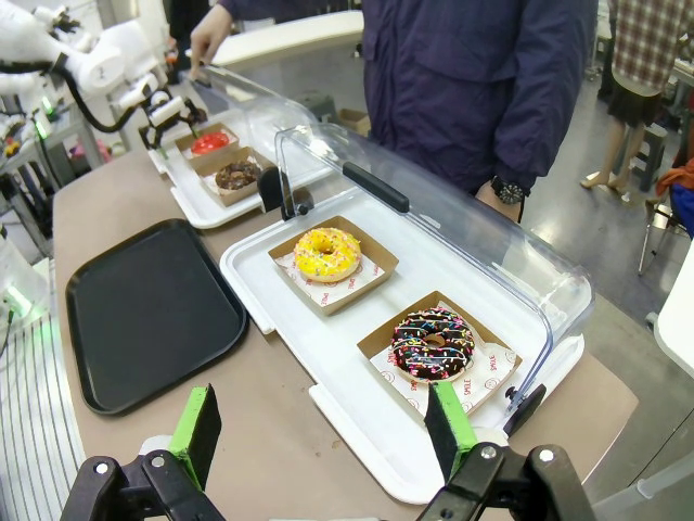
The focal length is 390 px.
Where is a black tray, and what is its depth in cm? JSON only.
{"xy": [155, 312], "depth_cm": 52.2}
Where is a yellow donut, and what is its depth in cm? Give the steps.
Position in the image: (326, 254)
Edges: (295, 255), (360, 255)
Size in the image = 360 - 295 = 65 px
Physical size ≈ 8.6 cm
Depth = focal length · physical size / size in the image = 390 · 8.6 / 65 = 51.6 cm
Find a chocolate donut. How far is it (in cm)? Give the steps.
Position in the image: (432, 342)
Edges: (392, 344), (474, 344)
Size in the image = 474 - 392 = 82 px
Physical size ≈ 8.9 cm
Depth = focal length · physical size / size in the image = 390 · 8.9 / 82 = 42.3 cm
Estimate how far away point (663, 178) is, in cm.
142.8
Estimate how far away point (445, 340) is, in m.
0.408
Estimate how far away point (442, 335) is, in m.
0.412
